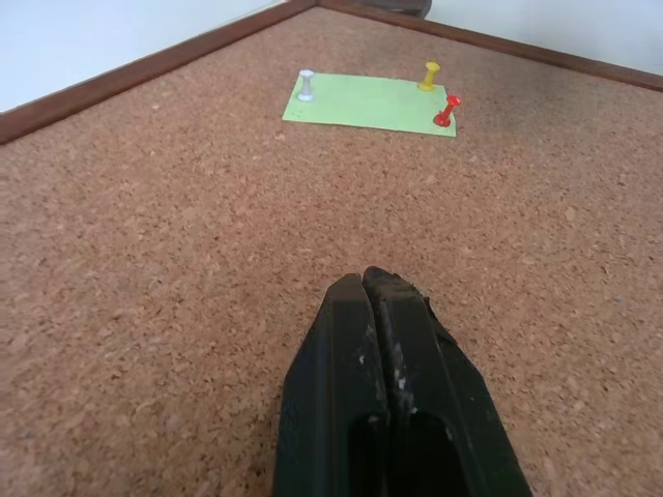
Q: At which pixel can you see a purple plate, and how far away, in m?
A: There isn't a purple plate in this view.
Q: At what distance from the camera does the surface at 512,209 appear? Tell me briefly.
A: Around 0.142 m.
Q: What is the distance between the camera and the surface at 432,170? Tell me briefly.
A: About 0.155 m.
Q: Depth of the red pushpin from the viewer? Tell me briefly.
A: 0.176 m.
